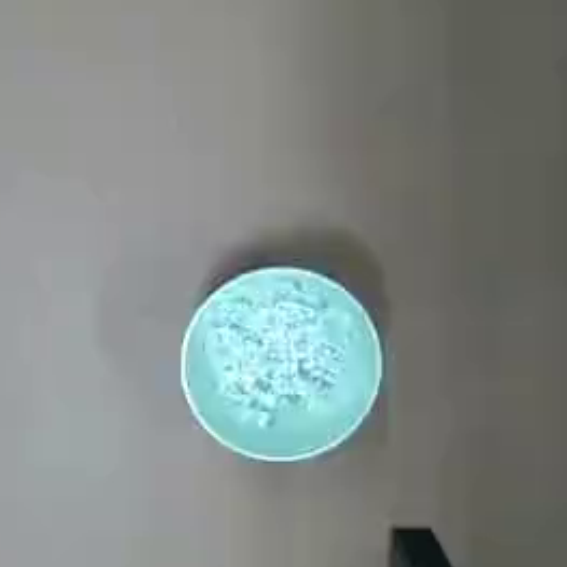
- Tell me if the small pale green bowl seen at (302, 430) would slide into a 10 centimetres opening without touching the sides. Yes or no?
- no
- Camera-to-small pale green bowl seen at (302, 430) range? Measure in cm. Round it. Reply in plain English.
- In camera coordinates, the small pale green bowl seen at (302, 430) has a depth of 59 centimetres.
